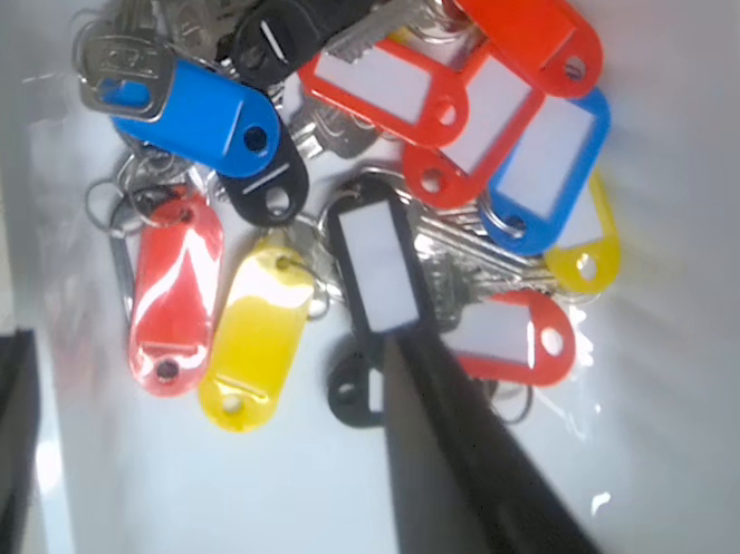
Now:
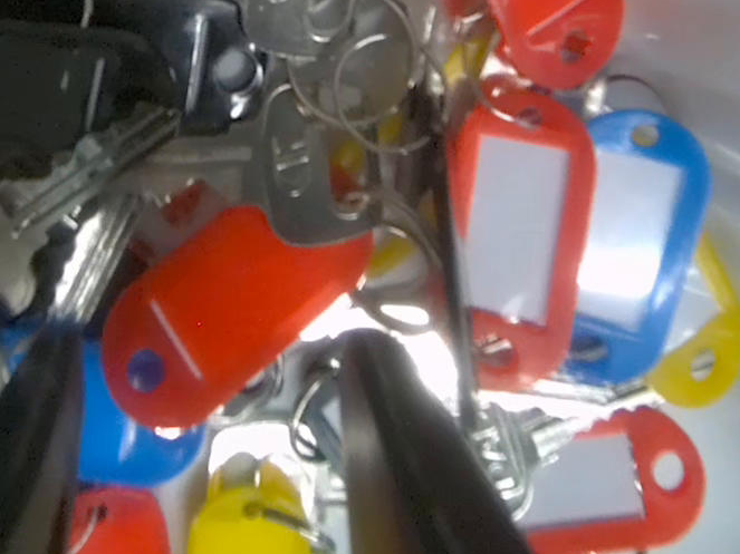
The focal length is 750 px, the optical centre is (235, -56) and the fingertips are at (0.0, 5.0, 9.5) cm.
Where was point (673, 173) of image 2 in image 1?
[588, 118]
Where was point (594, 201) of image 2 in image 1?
[535, 117]
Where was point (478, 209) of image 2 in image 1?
[471, 97]
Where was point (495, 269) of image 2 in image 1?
[471, 138]
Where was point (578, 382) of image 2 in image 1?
[502, 247]
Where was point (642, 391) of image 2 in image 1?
[542, 270]
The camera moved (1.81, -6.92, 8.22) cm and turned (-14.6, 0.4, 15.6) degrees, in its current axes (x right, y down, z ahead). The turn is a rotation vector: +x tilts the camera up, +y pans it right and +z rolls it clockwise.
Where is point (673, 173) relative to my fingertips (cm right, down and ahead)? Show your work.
In image 1: (588, 118)
Lens distortion: small
Corrected for the turn = (588, 118) rotated by (14.6, -0.4, -15.6) degrees = (586, -173)
Disparity in y = -173 − 173 = -346 px
Pixels from centre = -173 − (-56) = -117 px
Depth = (focal length × move down − pixels from centre × move ahead) ÷ disparity = (750 × (-6.92) − (-117) × 8.22) ÷ (-346) = (-5190 − (-961.74)) ÷ (-346) = -4228.26 ÷ (-346) = 12.2 cm
Right of the camera ≈ 7.2 cm
Down from the camera ≈ 3.5 cm
From the fingertips = (right, down, depth) − fingertips = (7.2, 3.5, 12.2) − (0.0, 5.0, 9.5) = (7.2, -1.5, 2.7) cm
Between the fingers? no
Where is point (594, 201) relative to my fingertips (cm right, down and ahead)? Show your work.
In image 1: (535, 117)
Lens distortion: small
Corrected for the turn = (535, 117) rotated by (14.6, -0.4, -15.6) degrees = (535, -159)
Disparity in y = -159 − 201 = -360 px
Pixels from centre = -159 − (-56) = -103 px
Depth = (focal length × move down − pixels from centre × move ahead) ÷ disparity = (750 × (-6.92) − (-103) × 8.22) ÷ (-360) = (-5190 − (-846.66)) ÷ (-360) = -4343.34 ÷ (-360) = 12.1 cm
Right of the camera ≈ 5.8 cm
Down from the camera ≈ 3.9 cm
From the fingertips = (right, down, depth) − fingertips = (5.8, 3.9, 12.1) − (0.0, 5.0, 9.5) = (5.8, -1.1, 2.6) cm
Between the fingers? no
